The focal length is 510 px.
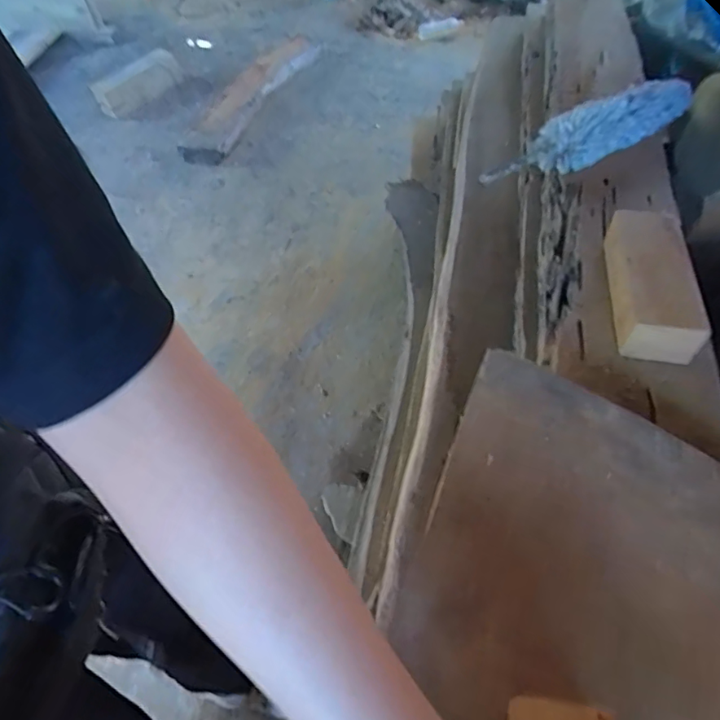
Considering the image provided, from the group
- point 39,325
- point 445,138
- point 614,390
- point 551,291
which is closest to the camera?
point 39,325

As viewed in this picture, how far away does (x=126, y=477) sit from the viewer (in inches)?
6.40

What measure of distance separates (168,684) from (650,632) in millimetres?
938

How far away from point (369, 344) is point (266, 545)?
1282 mm

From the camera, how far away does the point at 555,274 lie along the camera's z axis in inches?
20.67

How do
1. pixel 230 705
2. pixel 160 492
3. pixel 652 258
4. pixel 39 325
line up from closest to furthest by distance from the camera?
pixel 39 325 → pixel 160 492 → pixel 652 258 → pixel 230 705

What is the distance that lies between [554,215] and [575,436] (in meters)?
0.34

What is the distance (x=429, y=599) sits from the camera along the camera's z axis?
0.957ft

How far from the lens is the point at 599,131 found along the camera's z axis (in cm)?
62.2

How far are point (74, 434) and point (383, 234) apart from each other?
155.4 centimetres

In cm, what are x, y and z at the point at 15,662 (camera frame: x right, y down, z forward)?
(-15.2, 13.3, 22.3)

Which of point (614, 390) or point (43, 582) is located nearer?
point (43, 582)

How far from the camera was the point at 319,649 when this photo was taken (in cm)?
16.9

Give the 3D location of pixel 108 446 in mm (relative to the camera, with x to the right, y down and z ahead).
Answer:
(-80, 28, 161)

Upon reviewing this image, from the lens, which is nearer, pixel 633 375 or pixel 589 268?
pixel 633 375

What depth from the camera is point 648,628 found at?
11.08 inches

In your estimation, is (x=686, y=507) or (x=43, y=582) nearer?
(x=43, y=582)

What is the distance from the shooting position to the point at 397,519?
0.49m

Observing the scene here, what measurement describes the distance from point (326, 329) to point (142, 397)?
136.6 centimetres

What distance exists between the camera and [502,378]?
393 mm

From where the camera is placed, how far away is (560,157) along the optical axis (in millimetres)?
625

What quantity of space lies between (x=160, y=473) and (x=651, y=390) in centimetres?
38.5

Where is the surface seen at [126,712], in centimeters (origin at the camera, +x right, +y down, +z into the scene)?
(-26.8, 40.4, 58.1)
